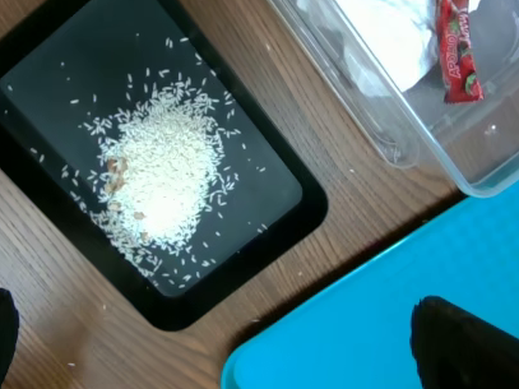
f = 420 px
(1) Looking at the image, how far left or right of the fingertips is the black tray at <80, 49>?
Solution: left 4.5 inches
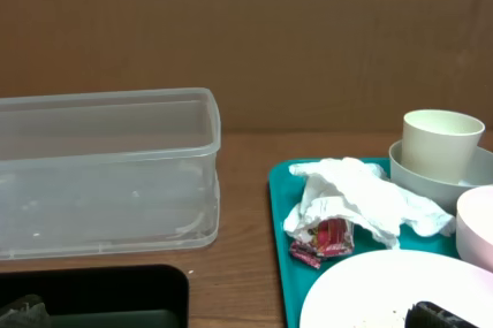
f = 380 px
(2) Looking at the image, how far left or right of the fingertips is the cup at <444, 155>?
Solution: right 8.7 inches
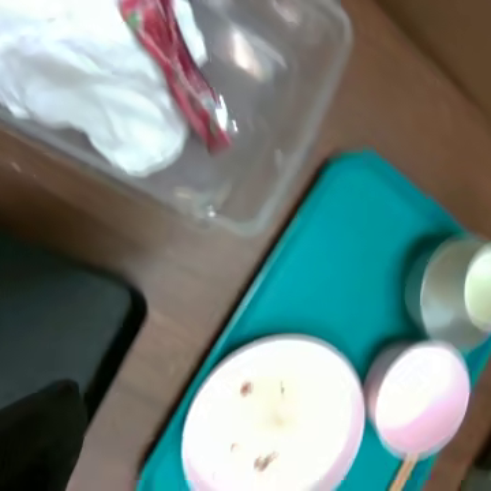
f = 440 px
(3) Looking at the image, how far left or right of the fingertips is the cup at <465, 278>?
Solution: right 6.1 inches
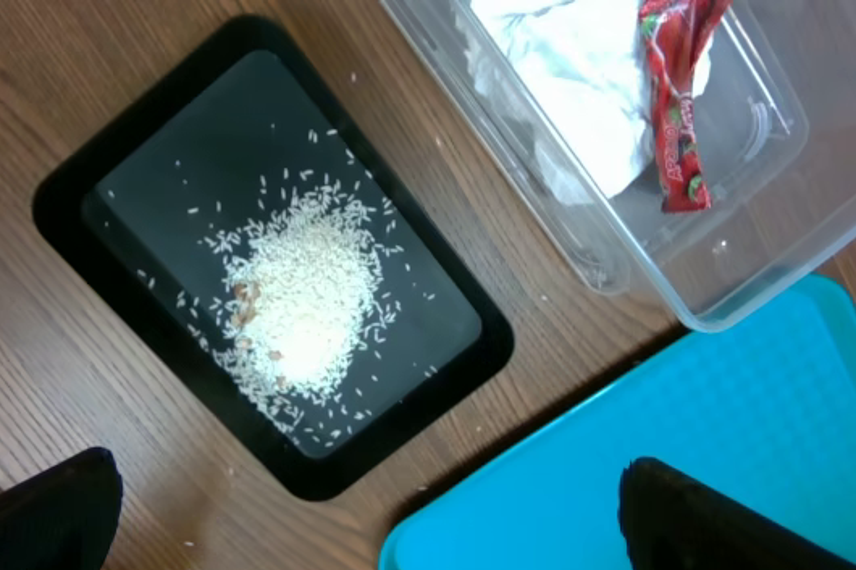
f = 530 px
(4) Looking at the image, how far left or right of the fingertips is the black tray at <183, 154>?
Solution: left 5.0 inches
